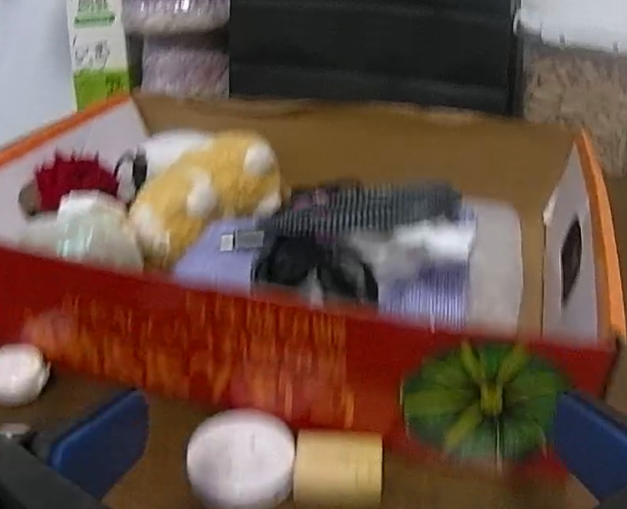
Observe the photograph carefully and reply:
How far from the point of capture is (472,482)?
218 mm

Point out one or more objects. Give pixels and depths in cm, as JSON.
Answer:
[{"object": "red box", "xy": [319, 353], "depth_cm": 21.3}, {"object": "candle", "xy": [241, 462], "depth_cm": 22.1}]

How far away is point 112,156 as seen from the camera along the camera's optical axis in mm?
427

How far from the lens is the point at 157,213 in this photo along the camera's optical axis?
33.5 centimetres

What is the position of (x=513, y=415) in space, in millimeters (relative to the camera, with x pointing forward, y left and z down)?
(200, -67, 55)

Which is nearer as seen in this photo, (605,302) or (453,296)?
(605,302)

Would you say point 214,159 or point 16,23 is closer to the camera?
point 214,159

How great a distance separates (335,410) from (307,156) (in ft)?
0.80

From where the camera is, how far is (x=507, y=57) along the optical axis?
1.525 feet

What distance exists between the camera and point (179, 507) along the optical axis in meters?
0.21

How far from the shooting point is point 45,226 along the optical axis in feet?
0.98

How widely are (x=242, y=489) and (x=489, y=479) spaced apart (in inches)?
3.61

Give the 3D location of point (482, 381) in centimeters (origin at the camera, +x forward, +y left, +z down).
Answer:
(19.7, -5.5, 4.2)

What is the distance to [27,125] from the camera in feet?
2.90

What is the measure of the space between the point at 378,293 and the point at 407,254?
21 mm

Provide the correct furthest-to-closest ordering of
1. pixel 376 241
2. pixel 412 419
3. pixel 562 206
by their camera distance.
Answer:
pixel 562 206
pixel 376 241
pixel 412 419

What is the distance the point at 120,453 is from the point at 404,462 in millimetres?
139

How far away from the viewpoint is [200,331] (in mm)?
226
